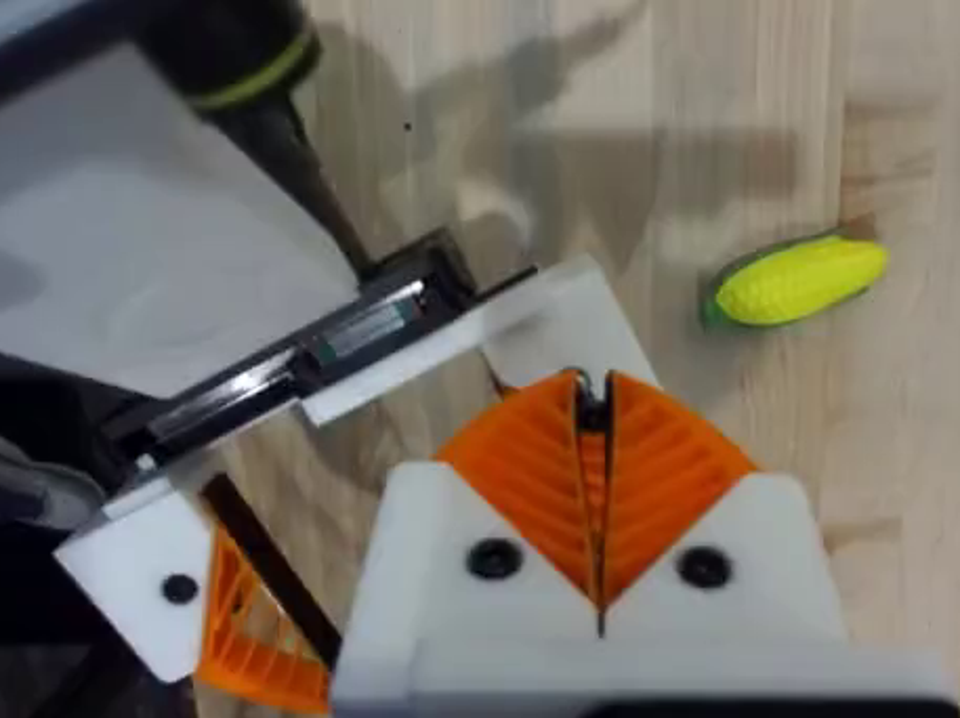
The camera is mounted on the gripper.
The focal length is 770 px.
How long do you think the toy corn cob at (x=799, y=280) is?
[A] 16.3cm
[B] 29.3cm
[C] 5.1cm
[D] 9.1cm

D

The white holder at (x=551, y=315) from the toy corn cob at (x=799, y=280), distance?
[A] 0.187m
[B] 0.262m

A

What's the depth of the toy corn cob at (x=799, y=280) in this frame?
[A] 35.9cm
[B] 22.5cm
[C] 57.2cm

A

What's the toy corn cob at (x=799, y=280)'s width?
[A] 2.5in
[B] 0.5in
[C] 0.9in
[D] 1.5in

D

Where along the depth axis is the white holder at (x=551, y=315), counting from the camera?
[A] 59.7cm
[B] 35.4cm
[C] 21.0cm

C

